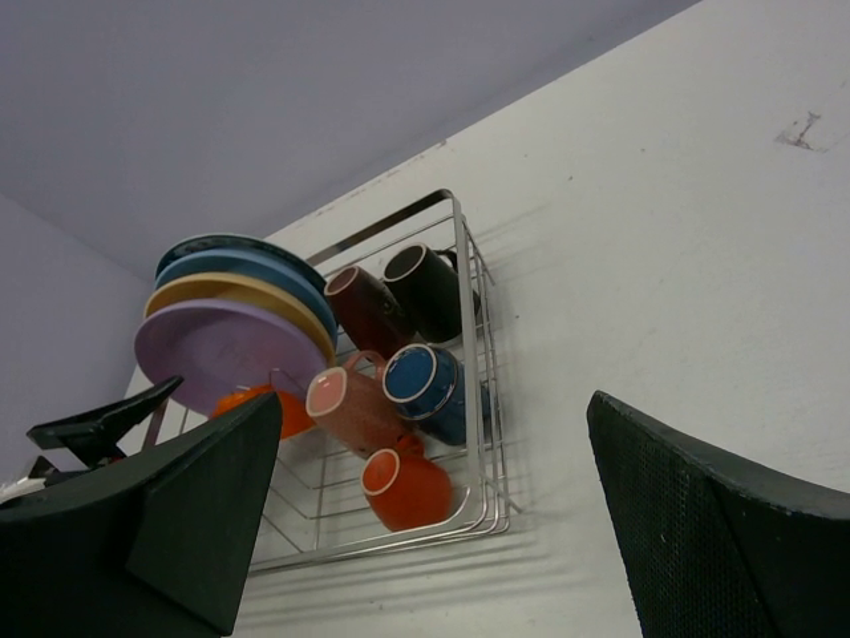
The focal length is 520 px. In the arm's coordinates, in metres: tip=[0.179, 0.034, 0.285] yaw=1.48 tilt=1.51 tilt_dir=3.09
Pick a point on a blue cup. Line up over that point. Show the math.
Blue cup: at (423, 375)
Going straight down, the gripper lands at: (668, 562)
Error right in the picture ≈ -0.122 m
Error up in the picture ≈ 0.128 m
Picture right, in the arm's axes = (cos(yaw), sin(yaw)) = (cos(1.48), sin(1.48)) = (0.091, 0.996)
Picture up, in the arm's axes = (-sin(yaw), cos(yaw)) = (-0.996, 0.091)
Move = error right × picture right + error up × picture up = -0.122 × (0.091, 0.996) + 0.128 × (-0.996, 0.091) = (-0.139, -0.110) m
Target = tip + move = (0.179, 0.034) + (-0.139, -0.110) = (0.040, -0.076) m
Length of the move = √((-0.139)² + (-0.110)²) = 0.177 m
Already lined up (within 0.02 m)? 0.177 ≥ 0.02, so no
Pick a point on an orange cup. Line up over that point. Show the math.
Orange cup: at (405, 488)
Going straight down, the gripper lands at: (668, 562)
Error right in the picture ≈ -0.158 m
Error up in the picture ≈ 0.058 m
Picture right, in the arm's axes = (cos(yaw), sin(yaw)) = (cos(1.48), sin(1.48)) = (0.091, 0.996)
Picture up, in the arm's axes = (-sin(yaw), cos(yaw)) = (-0.996, 0.091)
Move = error right × picture right + error up × picture up = -0.158 × (0.091, 0.996) + 0.058 × (-0.996, 0.091) = (-0.072, -0.152) m
Target = tip + move = (0.179, 0.034) + (-0.072, -0.152) = (0.107, -0.118) m
Length of the move = √((-0.072)² + (-0.152)²) = 0.168 m
Already lined up (within 0.02 m)? 0.168 ≥ 0.02, so no
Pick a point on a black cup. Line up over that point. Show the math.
Black cup: at (423, 282)
Going straight down, the gripper lands at: (668, 562)
Error right in the picture ≈ -0.128 m
Error up in the picture ≈ 0.228 m
Picture right, in the arm's axes = (cos(yaw), sin(yaw)) = (cos(1.48), sin(1.48)) = (0.091, 0.996)
Picture up, in the arm's axes = (-sin(yaw), cos(yaw)) = (-0.996, 0.091)
Move = error right × picture right + error up × picture up = -0.128 × (0.091, 0.996) + 0.228 × (-0.996, 0.091) = (-0.239, -0.107) m
Target = tip + move = (0.179, 0.034) + (-0.239, -0.107) = (-0.060, -0.073) m
Length of the move = √((-0.239)² + (-0.107)²) = 0.262 m
Already lined up (within 0.02 m)? 0.262 ≥ 0.02, so no
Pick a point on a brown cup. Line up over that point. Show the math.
Brown cup: at (373, 319)
Going straight down, the gripper lands at: (668, 562)
Error right in the picture ≈ -0.197 m
Error up in the picture ≈ 0.227 m
Picture right, in the arm's axes = (cos(yaw), sin(yaw)) = (cos(1.48), sin(1.48)) = (0.091, 0.996)
Picture up, in the arm's axes = (-sin(yaw), cos(yaw)) = (-0.996, 0.091)
Move = error right × picture right + error up × picture up = -0.197 × (0.091, 0.996) + 0.227 × (-0.996, 0.091) = (-0.244, -0.176) m
Target = tip + move = (0.179, 0.034) + (-0.244, -0.176) = (-0.065, -0.142) m
Length of the move = √((-0.244)² + (-0.176)²) = 0.301 m
Already lined up (within 0.02 m)? 0.301 ≥ 0.02, so no
